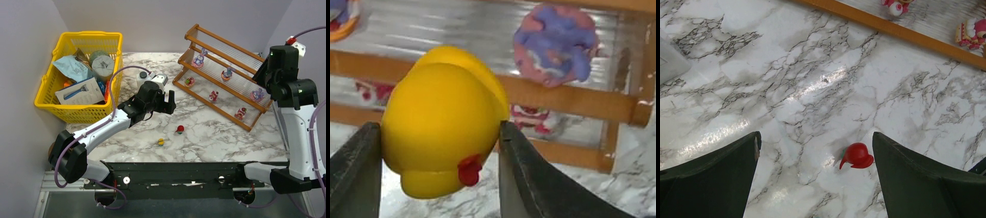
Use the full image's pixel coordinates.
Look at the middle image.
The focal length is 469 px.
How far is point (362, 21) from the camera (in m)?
0.363
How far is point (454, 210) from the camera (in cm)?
50.0
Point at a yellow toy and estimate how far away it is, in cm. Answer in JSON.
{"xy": [445, 104], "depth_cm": 13.3}
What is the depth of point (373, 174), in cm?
12.2
